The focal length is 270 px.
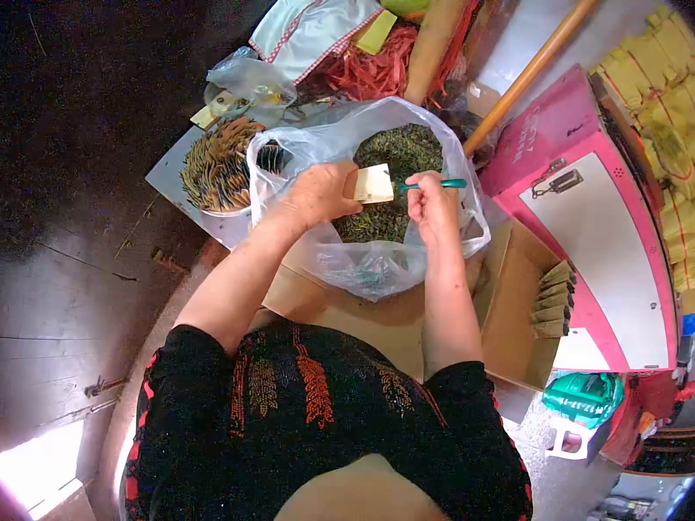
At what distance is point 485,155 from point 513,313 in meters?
0.53

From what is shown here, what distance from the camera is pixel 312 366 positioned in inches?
10.57

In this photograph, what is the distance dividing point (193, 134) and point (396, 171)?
434 millimetres

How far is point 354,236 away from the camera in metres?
0.40

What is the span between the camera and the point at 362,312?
45.7 cm

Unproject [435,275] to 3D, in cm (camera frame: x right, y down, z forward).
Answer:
(12.1, 2.0, 35.2)

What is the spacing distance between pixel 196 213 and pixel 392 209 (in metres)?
0.35

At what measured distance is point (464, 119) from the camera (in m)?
0.80

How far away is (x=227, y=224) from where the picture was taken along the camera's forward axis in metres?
0.44

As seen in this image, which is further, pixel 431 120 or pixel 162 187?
pixel 162 187

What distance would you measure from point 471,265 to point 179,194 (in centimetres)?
64.3

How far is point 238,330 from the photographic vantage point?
0.892 ft

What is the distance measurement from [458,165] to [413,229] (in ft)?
0.43

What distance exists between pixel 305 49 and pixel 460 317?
0.58 metres

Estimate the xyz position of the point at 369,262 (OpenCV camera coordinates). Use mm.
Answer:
(31, 3, 372)

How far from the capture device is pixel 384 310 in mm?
457

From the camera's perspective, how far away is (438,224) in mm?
341

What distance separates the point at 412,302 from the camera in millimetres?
457

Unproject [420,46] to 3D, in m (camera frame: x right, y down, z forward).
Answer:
(0.154, -0.456, 0.416)
